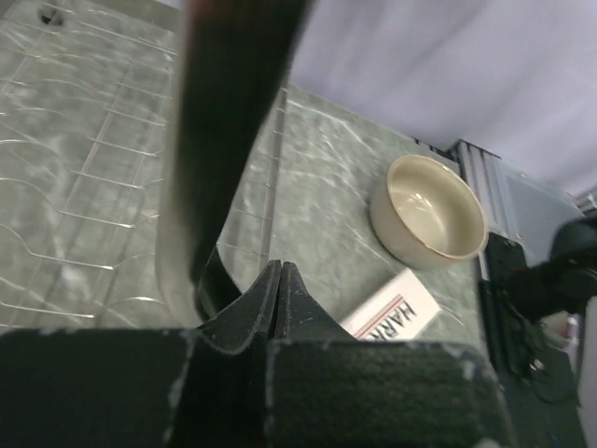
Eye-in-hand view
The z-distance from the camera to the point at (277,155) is 454 mm.
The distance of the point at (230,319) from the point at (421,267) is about 383 mm.
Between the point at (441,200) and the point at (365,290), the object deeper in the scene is the point at (441,200).
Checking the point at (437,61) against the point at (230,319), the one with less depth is the point at (230,319).
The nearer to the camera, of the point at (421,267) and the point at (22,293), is the point at (22,293).
